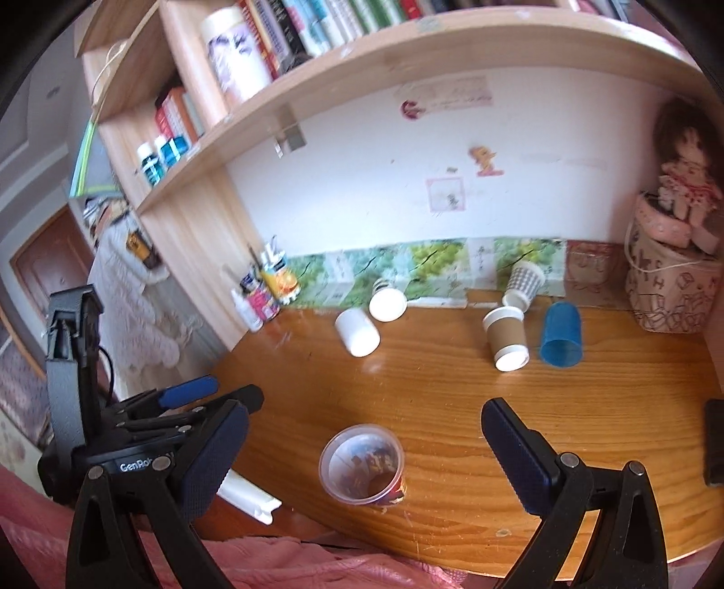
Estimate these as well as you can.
1. Which one's further back, the spot at pixel column 151, row 356 or the spot at pixel column 369, row 437?
The spot at pixel column 151, row 356.
2. How far back from the lens is the spot at pixel column 431, row 149?
0.441 meters.
3. between the spot at pixel column 476, row 114 and the spot at pixel column 397, row 491 which is further from camera
The spot at pixel column 476, row 114.
4. How far does the spot at pixel column 413, row 396 lie from the point of view of this shot?
0.430 meters.
5. Could you estimate how far the spot at pixel column 467, row 162 is from the camera?
0.431 meters.
6. Let me check the distance from the spot at pixel column 369, row 437 to the spot at pixel column 151, row 356.
0.637 meters.
